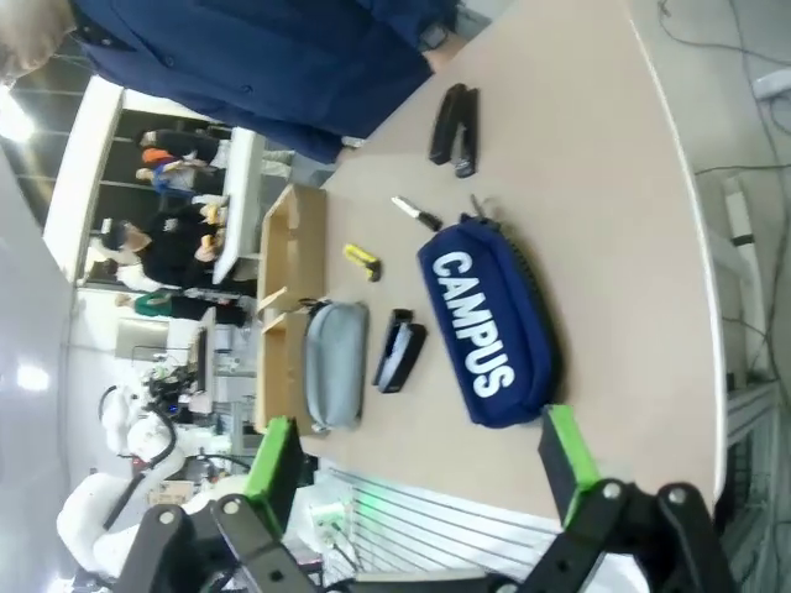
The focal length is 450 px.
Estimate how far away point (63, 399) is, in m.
5.173
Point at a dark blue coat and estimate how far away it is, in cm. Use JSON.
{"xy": [305, 73], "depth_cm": 64.5}
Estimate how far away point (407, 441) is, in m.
0.600
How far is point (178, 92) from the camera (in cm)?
67.0
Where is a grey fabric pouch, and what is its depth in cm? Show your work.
Position in the image: (336, 332)
Edges: (333, 428), (337, 302)
Size in pixels = sqrt((337 - 333)**2 + (428 - 302)**2) = 126 px
Physical size ~ 20.4 cm
Distance from the camera = focal length * physical size / size in pixels = 450 * 20.4 / 126 = 72.9 cm
